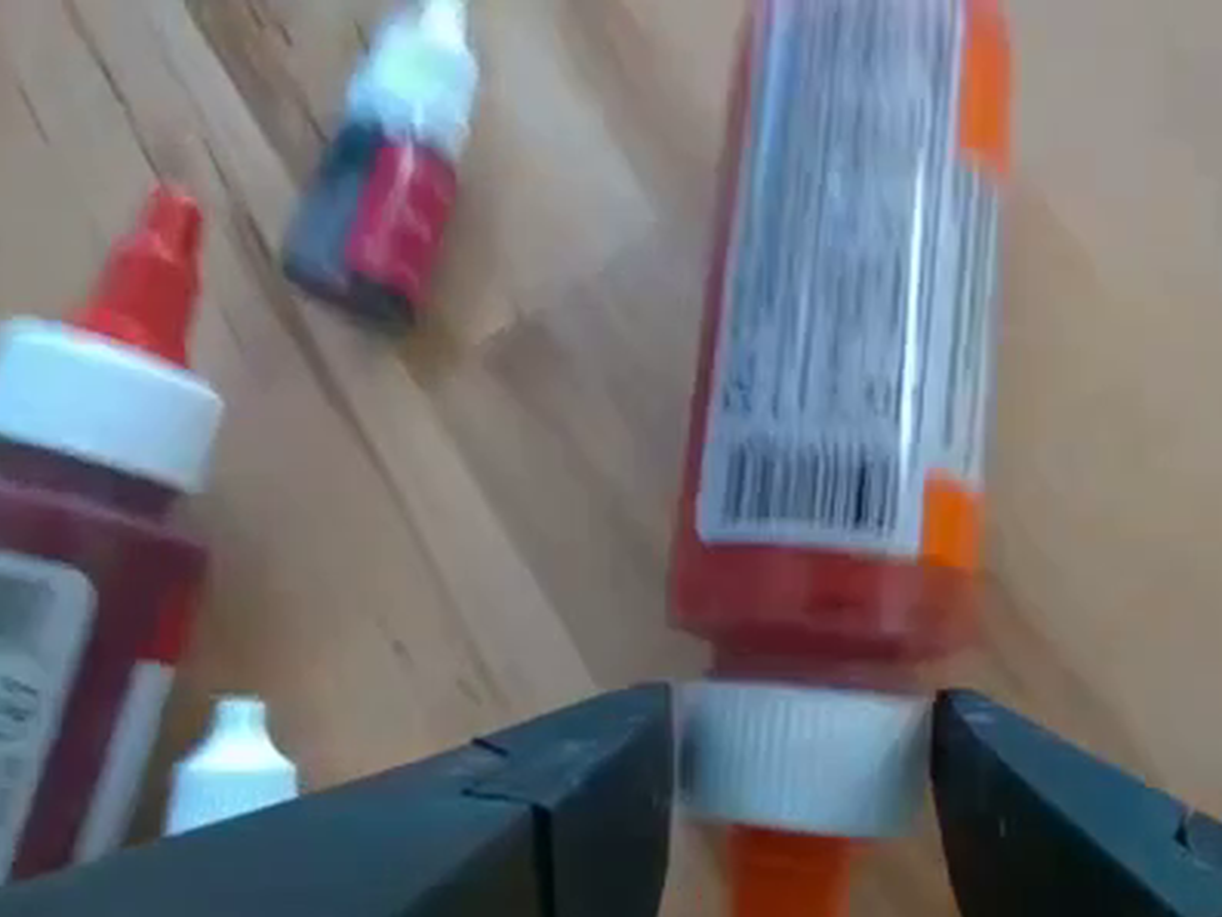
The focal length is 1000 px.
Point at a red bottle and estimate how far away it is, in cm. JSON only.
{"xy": [841, 309], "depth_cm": 10.4}
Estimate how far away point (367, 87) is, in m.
0.14
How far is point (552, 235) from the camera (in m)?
0.15
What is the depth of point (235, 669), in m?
0.14
